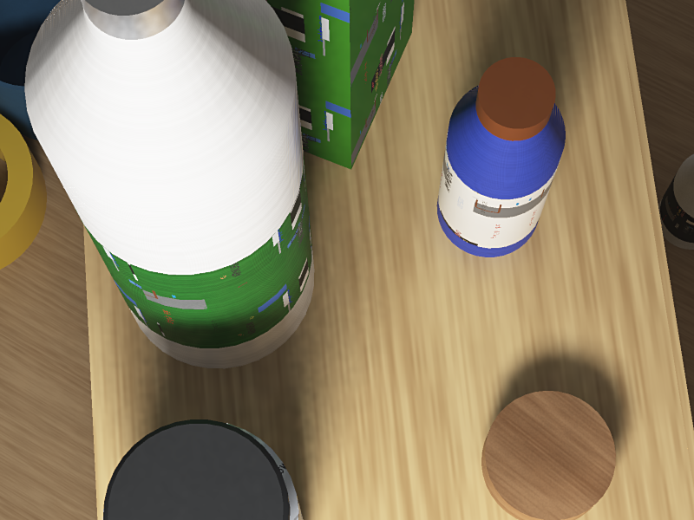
The photo places the cylinder at 548,457 at a depth of 0.689 metres.
Out of pixel 37,9 and the bottle at 500,159, the one further from the camera is pixel 37,9.
The z-distance from the camera to pixel 639,251 is 0.737 metres.
From the lens, pixel 533,501 is about 0.683 metres away.
